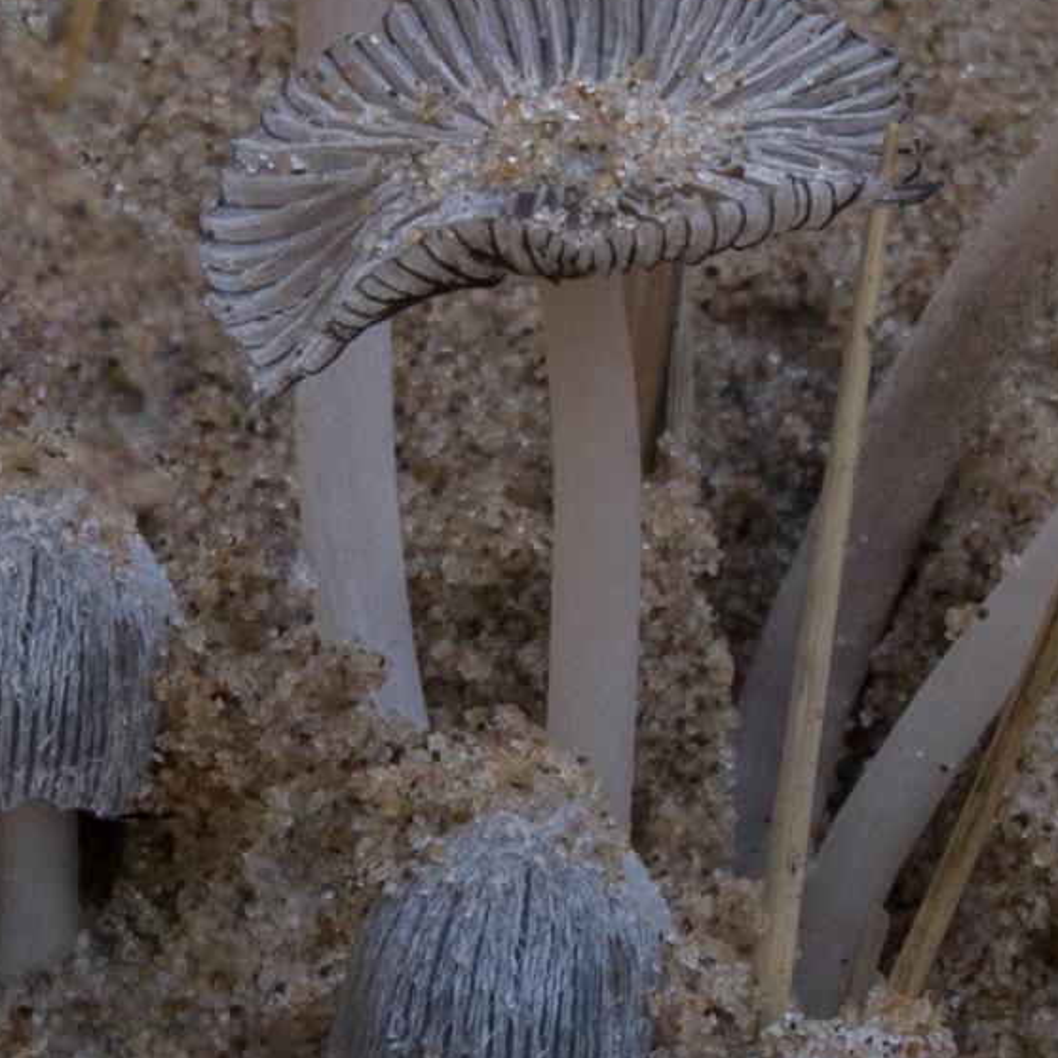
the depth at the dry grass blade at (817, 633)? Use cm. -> Estimated at 12.8 cm.
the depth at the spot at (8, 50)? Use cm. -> Estimated at 14.1 cm.
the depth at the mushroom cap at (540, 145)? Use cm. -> Estimated at 11.5 cm.
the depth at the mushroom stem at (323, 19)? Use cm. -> Estimated at 12.9 cm.
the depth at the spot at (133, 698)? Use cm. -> Estimated at 12.2 cm.
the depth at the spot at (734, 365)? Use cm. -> Estimated at 14.6 cm.
